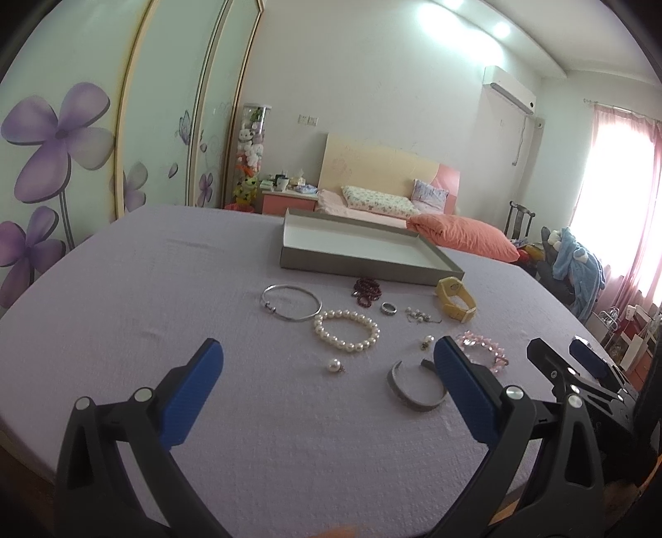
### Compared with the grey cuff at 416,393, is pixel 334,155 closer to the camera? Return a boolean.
false

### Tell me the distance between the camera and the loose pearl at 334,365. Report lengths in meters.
approx. 0.224 m

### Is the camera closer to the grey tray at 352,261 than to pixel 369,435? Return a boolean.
false

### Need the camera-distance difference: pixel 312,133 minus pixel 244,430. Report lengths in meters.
approx. 1.966 m

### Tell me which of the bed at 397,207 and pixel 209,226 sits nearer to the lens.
pixel 209,226

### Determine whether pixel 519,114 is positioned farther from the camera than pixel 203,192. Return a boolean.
true

